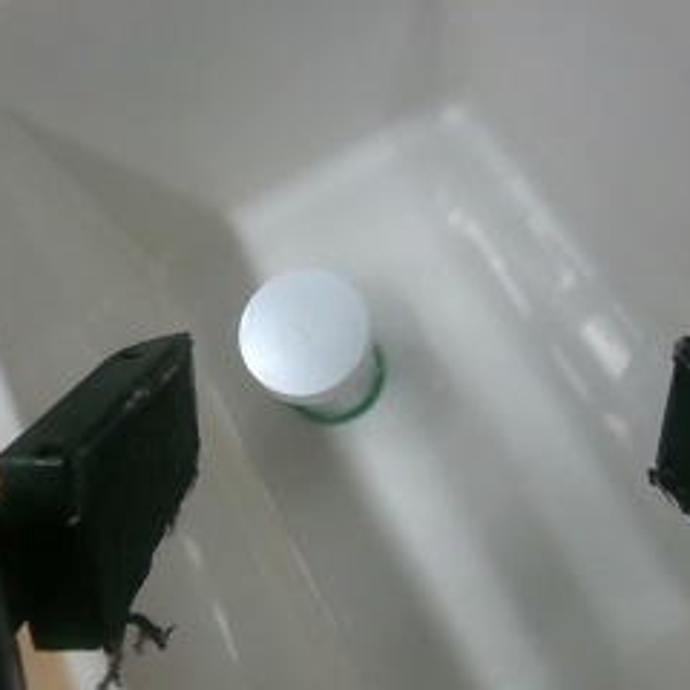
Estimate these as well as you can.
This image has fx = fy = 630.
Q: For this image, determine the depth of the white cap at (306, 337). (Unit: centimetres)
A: 20.0 centimetres
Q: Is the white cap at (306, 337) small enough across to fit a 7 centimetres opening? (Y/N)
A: Y
